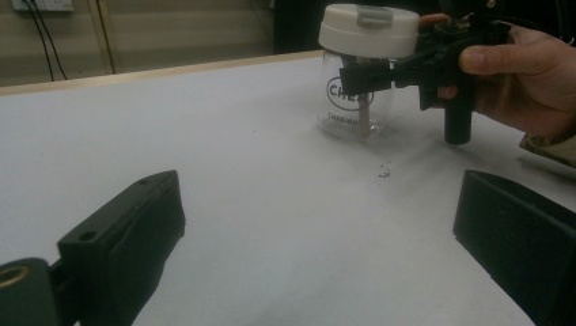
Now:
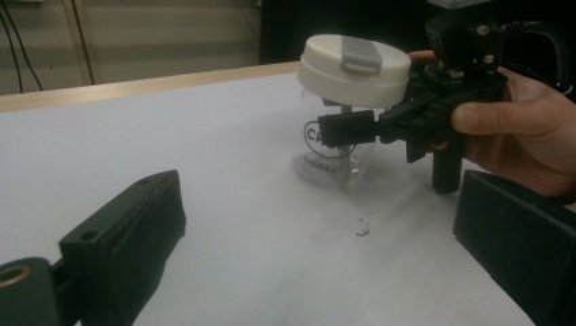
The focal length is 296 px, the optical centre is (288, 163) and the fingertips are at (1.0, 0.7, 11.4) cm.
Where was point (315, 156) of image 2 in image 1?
[338, 111]
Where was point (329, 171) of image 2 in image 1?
[351, 123]
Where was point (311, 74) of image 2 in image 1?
[331, 33]
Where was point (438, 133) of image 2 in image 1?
[447, 75]
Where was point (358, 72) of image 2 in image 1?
[373, 25]
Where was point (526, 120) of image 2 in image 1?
[527, 58]
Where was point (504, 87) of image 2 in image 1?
[508, 34]
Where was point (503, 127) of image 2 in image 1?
[506, 65]
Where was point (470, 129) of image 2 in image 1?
[476, 69]
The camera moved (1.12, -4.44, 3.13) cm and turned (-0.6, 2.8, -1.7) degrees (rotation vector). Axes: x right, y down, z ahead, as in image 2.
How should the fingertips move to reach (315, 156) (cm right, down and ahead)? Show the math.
Same point in image 1: (338, 111)
Lens distortion: small
With the camera's turn undone = (338, 111) rotated by (0.6, -2.8, 1.7) degrees = (325, 109)
Disparity in y = 109 - 156 = -47 px
Pixels from centre = 109 - 163 = -54 px
Depth = (focal length × move down - pixels from centre × move ahead) / disparity = (296 × (-4.44) - (-54) × 3.13) / (-47) = (-1314.24 - (-169.02)) / (-47) = -1145.22 / (-47) = 24.4 cm
Right of the camera = (x - centre x) × depth / focal length = (315 - 288) × 24.4 / 296 = 2.2 cm
Down from the camera = (y - centre y) × depth / focal length = (156 - 163) × 24.4 / 296 = -0.6 cm
Offset = (right, down, depth) - fingertips = (2.2, -0.6, 24.4) - (1.0, 0.7, 11.4) = (1.2, -1.3, 13.0) cm
Between the fingers? no
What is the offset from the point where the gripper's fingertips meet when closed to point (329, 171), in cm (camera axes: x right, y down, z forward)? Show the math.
Same point in image 1: (351, 123)
Lens distortion: small
With the camera's turn undone = (351, 123) rotated by (0.6, -2.8, 1.7) degrees = (337, 122)
Disparity in y = 122 - 171 = -49 px
Pixels from centre = 122 - 163 = -41 px
Depth = (focal length × move down - pixels from centre × move ahead) / disparity = (296 × (-4.44) - (-41) × 3.13) / (-49) = (-1314.24 - (-128.33)) / (-49) = -1185.91 / (-49) = 24.2 cm
Right of the camera = (x - centre x) × depth / focal length = (329 - 288) × 24.2 / 296 = 3.4 cm
Down from the camera = (y - centre y) × depth / focal length = (171 - 163) × 24.2 / 296 = 0.7 cm
Offset = (right, down, depth) - fingertips = (3.4, 0.7, 24.2) - (1.0, 0.7, 11.4) = (2.4, 0.0, 12.8) cm
Between the fingers? no
